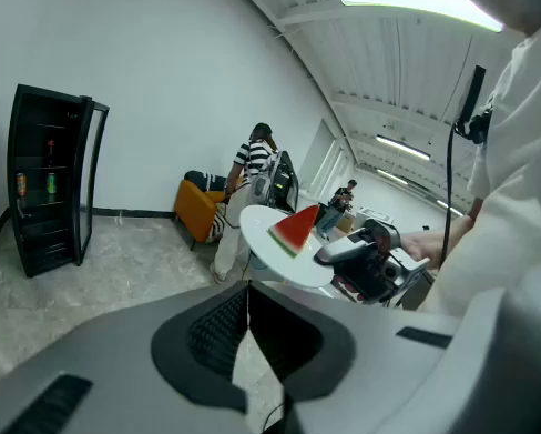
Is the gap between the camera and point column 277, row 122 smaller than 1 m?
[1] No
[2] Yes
1
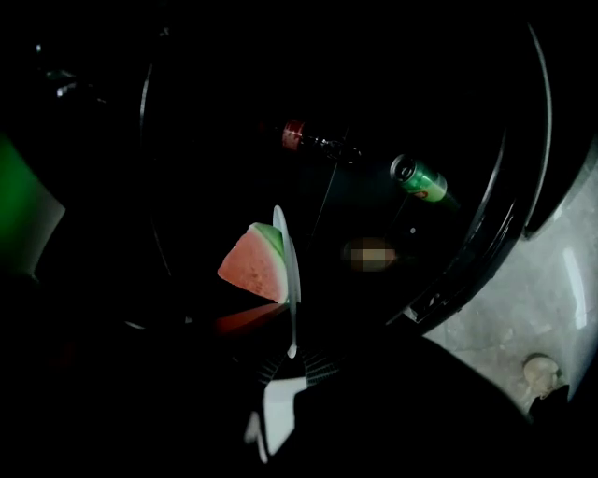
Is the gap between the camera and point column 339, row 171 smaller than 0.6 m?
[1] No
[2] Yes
2
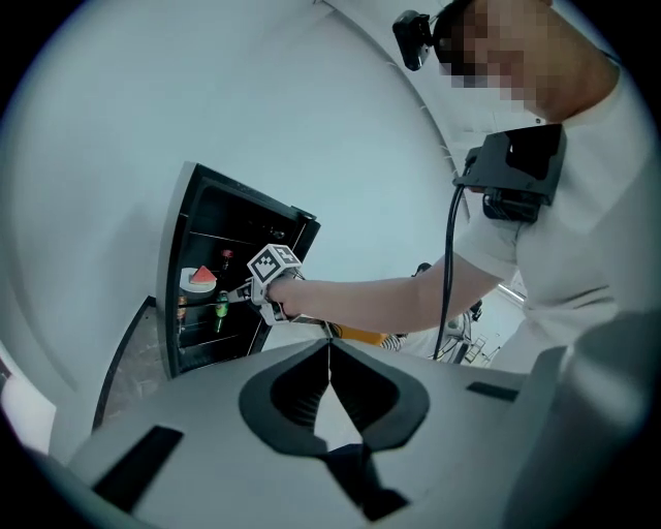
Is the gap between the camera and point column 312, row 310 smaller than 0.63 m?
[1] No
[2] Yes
2
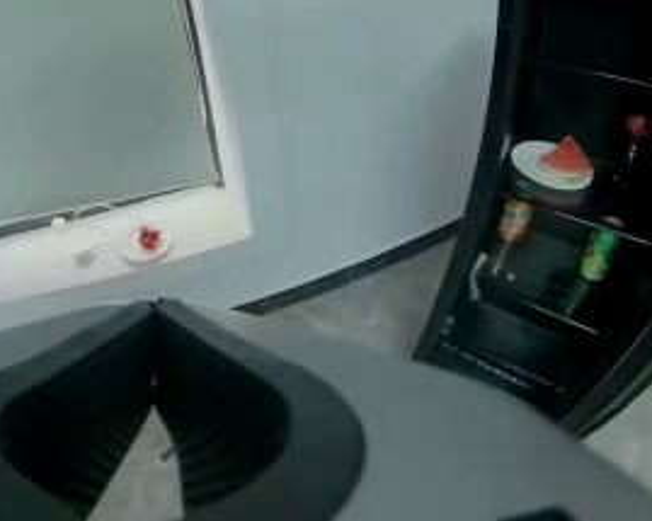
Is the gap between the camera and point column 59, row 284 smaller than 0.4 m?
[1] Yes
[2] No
2
